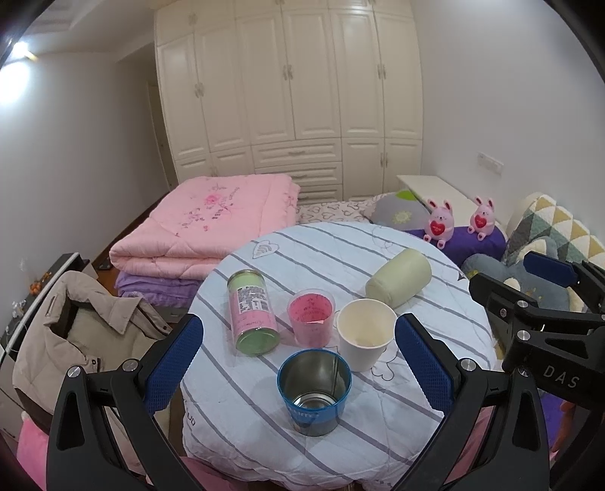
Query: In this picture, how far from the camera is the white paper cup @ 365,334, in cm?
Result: about 30.7cm
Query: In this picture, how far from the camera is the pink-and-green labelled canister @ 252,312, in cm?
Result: about 30.7cm
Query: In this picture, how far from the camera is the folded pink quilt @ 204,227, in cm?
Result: about 101.2cm
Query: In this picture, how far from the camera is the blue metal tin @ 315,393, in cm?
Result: about 25.6cm
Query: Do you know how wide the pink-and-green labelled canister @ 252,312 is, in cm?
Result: about 6.0cm
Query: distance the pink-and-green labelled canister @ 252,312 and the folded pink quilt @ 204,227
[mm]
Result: about 815mm
